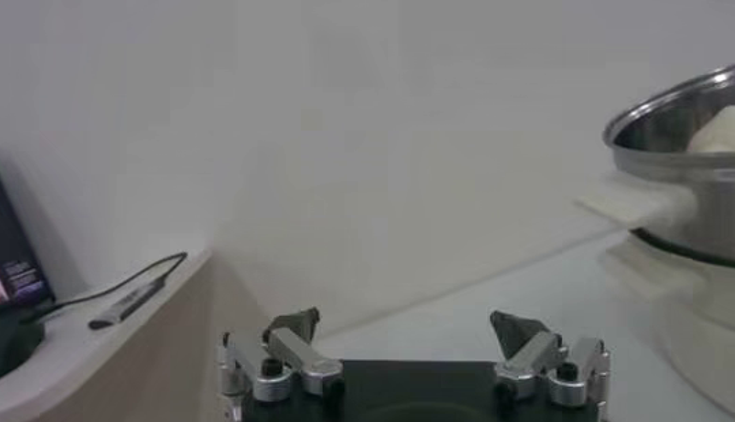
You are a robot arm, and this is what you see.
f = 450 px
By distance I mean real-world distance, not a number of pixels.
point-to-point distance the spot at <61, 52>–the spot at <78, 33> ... 3.5 centimeters.
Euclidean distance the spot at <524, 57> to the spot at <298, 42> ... 30.7 centimeters.
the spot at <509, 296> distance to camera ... 60.4 centimeters.
